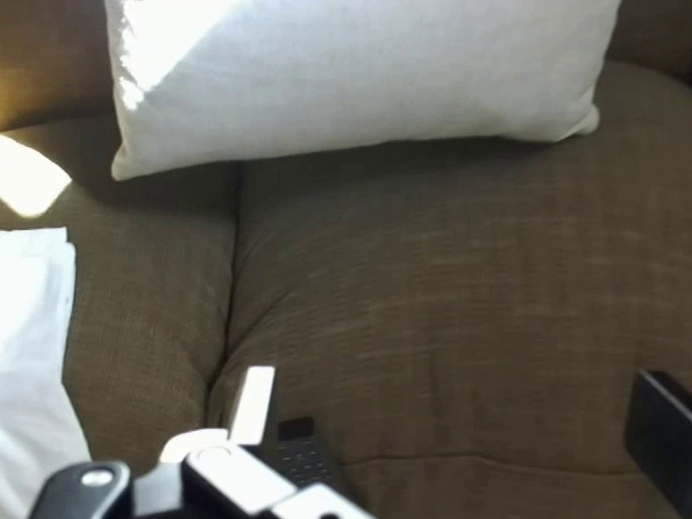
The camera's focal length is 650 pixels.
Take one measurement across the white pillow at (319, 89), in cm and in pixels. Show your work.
Real size ≈ 40.6 cm
Endpoints: (115, 89), (593, 89)
Size in pixels = 593 - 115 = 478 px
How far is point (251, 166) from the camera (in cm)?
75.0
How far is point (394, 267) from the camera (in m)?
0.597
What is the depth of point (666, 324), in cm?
55.7
